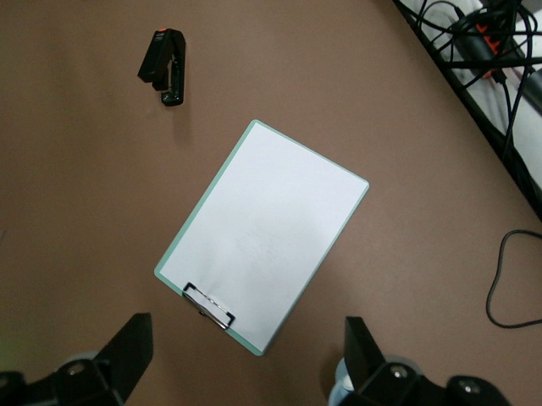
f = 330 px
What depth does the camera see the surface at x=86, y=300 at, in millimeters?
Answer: 558 millimetres
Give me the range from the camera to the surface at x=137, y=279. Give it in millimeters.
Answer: 546 millimetres
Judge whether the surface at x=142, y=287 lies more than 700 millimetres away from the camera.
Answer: no
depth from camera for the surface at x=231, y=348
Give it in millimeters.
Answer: 495 millimetres
